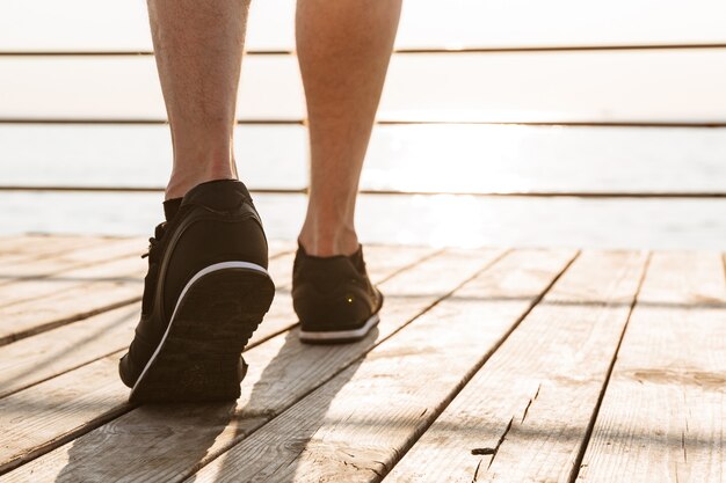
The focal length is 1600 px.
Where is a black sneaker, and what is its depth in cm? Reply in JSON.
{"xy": [201, 298], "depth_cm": 150.2}
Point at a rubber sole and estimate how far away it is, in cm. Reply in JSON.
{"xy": [207, 338], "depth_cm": 152.7}
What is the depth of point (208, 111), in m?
1.593
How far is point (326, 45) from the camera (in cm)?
196.7
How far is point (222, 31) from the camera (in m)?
1.602
